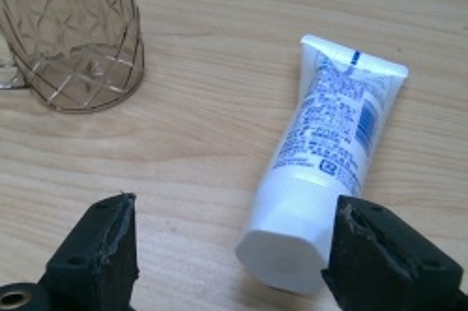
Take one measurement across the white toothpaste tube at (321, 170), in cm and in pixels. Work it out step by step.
Real span: about 3.6 cm
Opposite edges: (273, 154), (362, 184)
Span in the image = sqrt((362 - 273)^2 + (184 - 154)^2) = 94 px
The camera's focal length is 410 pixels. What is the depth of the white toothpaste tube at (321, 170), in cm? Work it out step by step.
Depth = focal length * real span / span in the image = 410 * 3.6 / 94 = 15.7 cm
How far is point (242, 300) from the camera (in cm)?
16.2
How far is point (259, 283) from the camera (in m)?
0.17
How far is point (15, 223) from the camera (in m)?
0.19
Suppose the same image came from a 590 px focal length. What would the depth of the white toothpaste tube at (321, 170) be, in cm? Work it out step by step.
Depth = focal length * real span / span in the image = 590 * 3.6 / 94 = 22.6 cm
